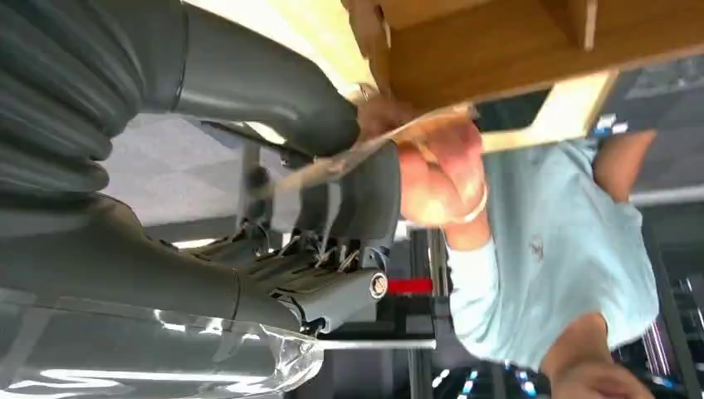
Measured from the camera, the spot at [630, 23] is 17 cm away.
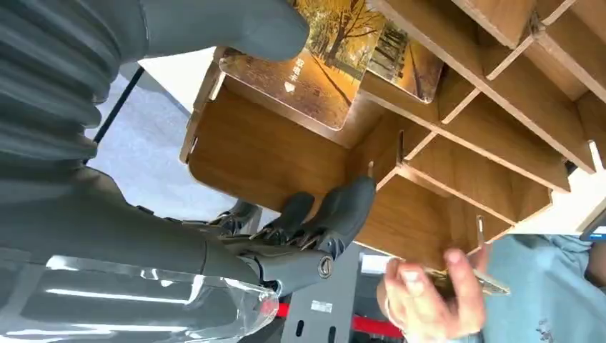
Measured from the camera, the spot at [312, 320] is 91 cm away.
